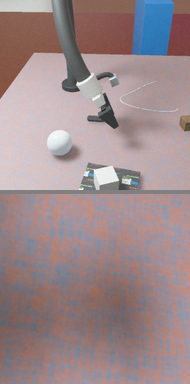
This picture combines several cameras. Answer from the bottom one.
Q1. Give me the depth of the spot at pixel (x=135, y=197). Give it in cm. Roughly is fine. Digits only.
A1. 20

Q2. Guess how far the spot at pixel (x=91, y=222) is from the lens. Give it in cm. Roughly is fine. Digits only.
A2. 19

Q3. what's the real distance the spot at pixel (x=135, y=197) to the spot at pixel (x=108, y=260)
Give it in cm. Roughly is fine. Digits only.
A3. 4

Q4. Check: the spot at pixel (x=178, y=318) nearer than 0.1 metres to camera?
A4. no

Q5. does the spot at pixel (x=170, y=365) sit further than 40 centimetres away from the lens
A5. no

